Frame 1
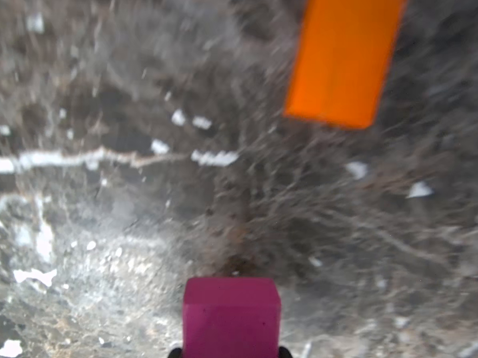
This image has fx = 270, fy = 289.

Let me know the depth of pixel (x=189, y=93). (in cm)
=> Roughly 10.6 centimetres from the viewpoint.
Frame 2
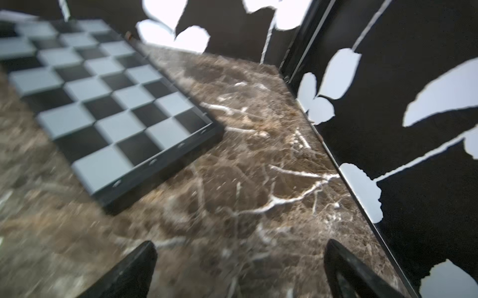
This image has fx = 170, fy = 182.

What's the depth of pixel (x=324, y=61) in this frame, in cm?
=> It's about 37.8 centimetres away.
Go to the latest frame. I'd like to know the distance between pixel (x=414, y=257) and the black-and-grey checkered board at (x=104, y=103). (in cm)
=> My estimate is 43.2 centimetres.
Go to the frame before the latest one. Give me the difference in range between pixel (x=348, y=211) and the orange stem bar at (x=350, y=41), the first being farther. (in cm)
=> Just about 2.1 centimetres.
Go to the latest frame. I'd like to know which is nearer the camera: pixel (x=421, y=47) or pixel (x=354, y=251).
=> The nearer one is pixel (x=354, y=251).
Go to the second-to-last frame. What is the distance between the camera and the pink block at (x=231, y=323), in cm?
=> Somewhere near 7.5 centimetres.
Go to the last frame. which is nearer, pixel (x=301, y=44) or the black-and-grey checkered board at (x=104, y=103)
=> The black-and-grey checkered board at (x=104, y=103), it seems.
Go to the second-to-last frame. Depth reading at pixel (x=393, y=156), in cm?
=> 11.4 centimetres from the camera.
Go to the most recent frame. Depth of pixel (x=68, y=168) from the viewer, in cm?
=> The depth is 15.5 centimetres.
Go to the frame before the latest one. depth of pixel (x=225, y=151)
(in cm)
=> I'd say 11.0 centimetres.
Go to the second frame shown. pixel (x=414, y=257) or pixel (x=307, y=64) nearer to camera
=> Pixel (x=414, y=257), by the look of it.
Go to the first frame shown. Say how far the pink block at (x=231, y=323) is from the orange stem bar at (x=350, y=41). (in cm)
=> About 9.2 centimetres, straight-line.
